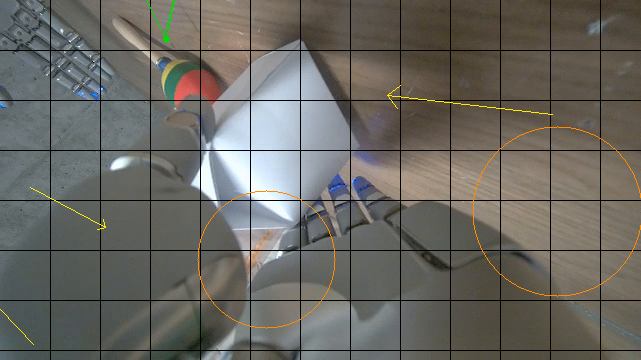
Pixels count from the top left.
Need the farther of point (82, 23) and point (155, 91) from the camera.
point (155, 91)
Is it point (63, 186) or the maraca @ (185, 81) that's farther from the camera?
point (63, 186)
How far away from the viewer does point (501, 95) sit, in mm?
100 millimetres
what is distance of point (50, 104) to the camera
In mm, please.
664 millimetres
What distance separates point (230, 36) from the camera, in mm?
185 millimetres
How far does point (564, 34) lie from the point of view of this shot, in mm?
73 millimetres
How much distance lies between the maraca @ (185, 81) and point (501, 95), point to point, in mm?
271 millimetres
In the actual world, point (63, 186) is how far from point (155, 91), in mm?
490 millimetres
